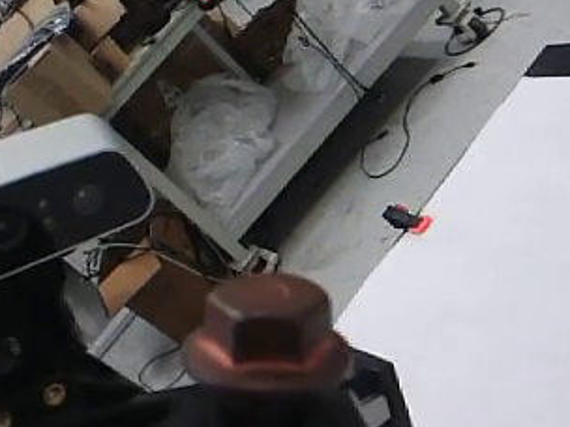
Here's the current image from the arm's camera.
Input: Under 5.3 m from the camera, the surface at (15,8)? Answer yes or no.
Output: Yes.
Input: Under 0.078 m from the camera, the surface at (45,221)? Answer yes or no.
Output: No.
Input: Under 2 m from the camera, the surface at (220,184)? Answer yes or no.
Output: No.
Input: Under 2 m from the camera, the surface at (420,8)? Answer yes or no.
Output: No.
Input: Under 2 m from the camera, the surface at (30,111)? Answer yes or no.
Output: No.
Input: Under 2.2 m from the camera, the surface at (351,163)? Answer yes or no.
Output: No.
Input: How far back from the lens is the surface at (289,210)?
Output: About 2.91 m.
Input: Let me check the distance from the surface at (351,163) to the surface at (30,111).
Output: About 0.99 m.
